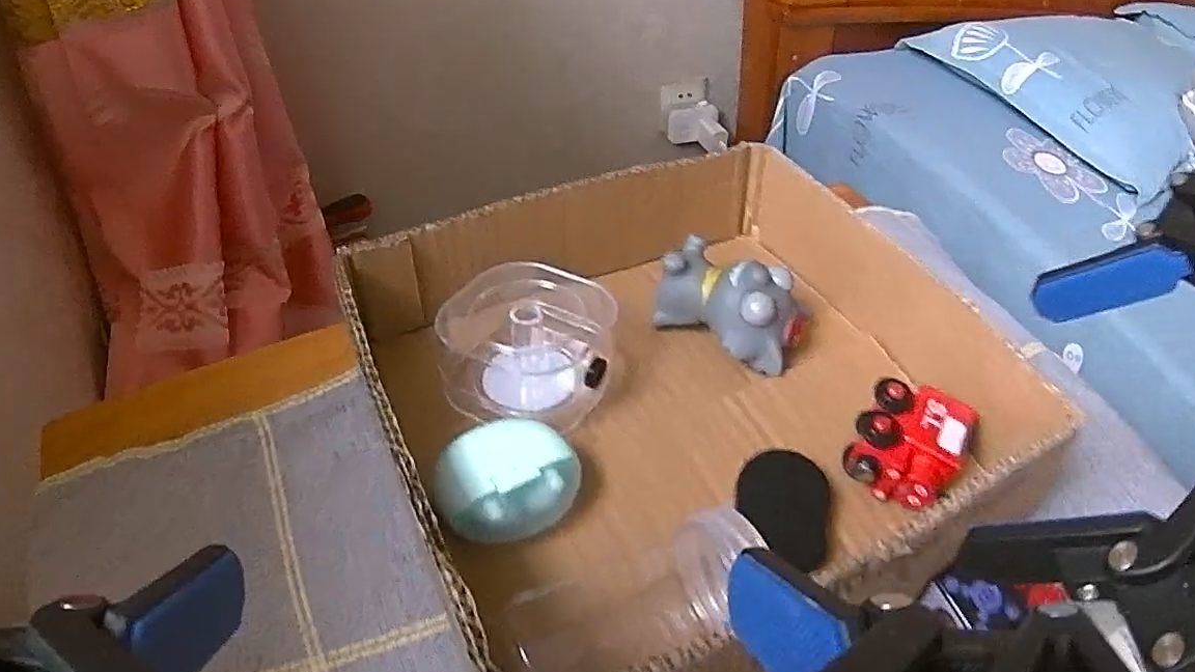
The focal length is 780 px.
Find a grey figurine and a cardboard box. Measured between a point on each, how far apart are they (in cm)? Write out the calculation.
Grey figurine: at (745, 300), depth: about 34.0 cm
Cardboard box: at (670, 436), depth: about 33.4 cm
Gap in the image plane: about 7.2 cm
Depth gap = 34.0 - 33.4 = 0.6 cm
Total distance = sqrt(gap in the image plane^2 + depth gap^2) = sqrt(7.2^2 + 0.6^2) = 7.2 cm
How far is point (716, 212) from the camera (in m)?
0.428
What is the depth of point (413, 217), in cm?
114.3
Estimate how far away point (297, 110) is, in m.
0.984
